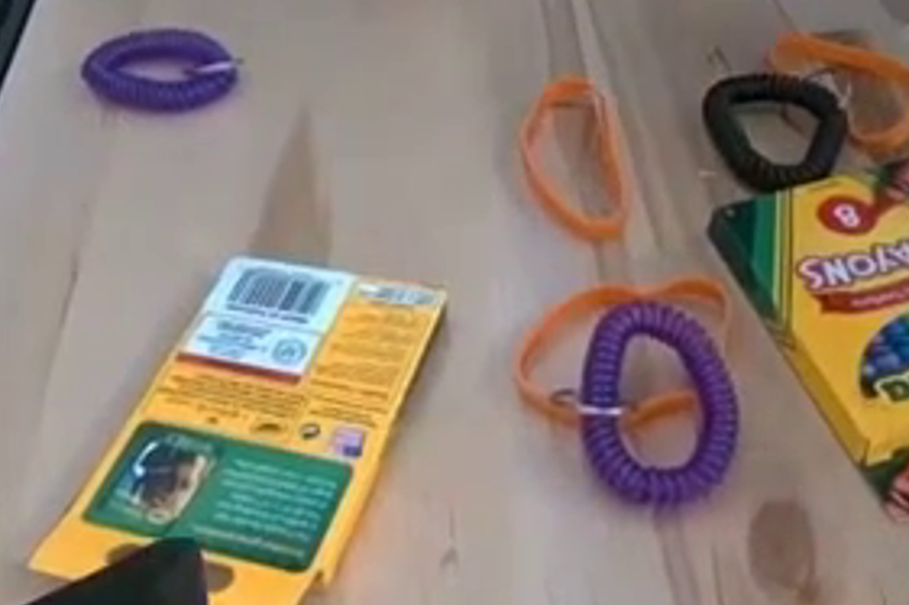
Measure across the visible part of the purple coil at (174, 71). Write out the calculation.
Physical size: about 6.0 cm
Opposite edges: (82, 71), (234, 71)
Apparent size = 234 - 82 = 152 px
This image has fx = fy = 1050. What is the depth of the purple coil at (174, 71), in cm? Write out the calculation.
Depth = focal length * physical size / apparent size = 1050 * 6.0 / 152 = 41.4 cm
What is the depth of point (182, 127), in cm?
38.5
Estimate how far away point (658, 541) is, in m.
0.263
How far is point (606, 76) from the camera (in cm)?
39.0
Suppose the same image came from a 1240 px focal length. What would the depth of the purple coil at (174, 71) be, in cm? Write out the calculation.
Depth = focal length * physical size / apparent size = 1240 * 6.0 / 152 = 48.9 cm
